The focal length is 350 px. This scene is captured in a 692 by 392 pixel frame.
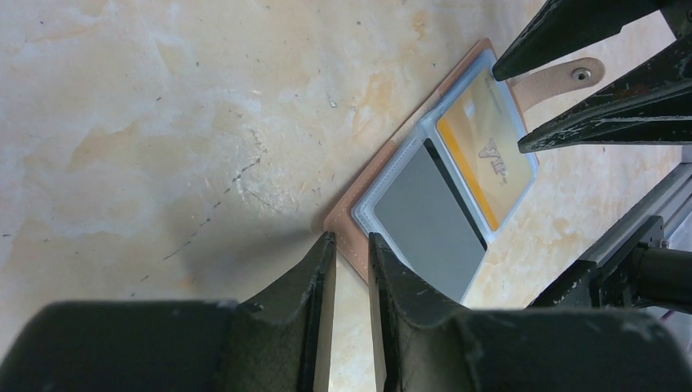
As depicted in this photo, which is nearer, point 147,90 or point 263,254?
point 147,90

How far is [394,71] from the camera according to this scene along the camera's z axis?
0.577ft

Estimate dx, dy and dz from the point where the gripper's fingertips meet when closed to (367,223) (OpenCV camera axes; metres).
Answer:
(0.007, -0.007, 0.011)

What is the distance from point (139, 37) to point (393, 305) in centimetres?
11.3

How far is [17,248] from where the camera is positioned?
98 millimetres

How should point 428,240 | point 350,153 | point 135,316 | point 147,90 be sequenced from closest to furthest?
point 135,316 < point 147,90 < point 350,153 < point 428,240

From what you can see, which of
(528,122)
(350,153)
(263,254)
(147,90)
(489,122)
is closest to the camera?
(147,90)

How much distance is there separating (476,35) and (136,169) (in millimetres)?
198

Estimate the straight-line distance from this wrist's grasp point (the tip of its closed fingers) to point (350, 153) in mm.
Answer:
41

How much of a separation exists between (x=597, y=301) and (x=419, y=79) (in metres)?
0.296

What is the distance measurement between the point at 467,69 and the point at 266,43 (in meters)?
0.123

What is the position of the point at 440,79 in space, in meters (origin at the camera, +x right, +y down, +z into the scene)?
(0.049, -0.065, 0.196)

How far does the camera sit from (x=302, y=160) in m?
0.149

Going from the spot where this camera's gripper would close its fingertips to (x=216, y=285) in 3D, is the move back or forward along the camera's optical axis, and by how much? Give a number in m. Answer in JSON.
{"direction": "back", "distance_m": 0.018}

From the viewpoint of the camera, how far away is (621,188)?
376 mm

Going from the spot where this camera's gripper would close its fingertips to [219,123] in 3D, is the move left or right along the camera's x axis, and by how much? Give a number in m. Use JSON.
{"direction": "left", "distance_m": 0.048}

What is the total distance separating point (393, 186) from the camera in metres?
0.170

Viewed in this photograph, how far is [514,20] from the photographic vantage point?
236 millimetres

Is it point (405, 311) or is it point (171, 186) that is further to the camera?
point (171, 186)

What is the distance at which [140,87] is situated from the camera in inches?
4.46

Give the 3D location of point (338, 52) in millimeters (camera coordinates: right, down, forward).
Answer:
(-6, -64, 156)

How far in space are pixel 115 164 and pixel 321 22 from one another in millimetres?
98

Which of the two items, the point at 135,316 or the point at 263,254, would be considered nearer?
the point at 135,316

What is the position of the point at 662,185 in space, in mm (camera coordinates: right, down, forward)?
(430, -14, 482)

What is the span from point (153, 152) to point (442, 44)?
0.517 feet

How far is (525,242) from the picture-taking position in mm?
263

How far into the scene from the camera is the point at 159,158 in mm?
118
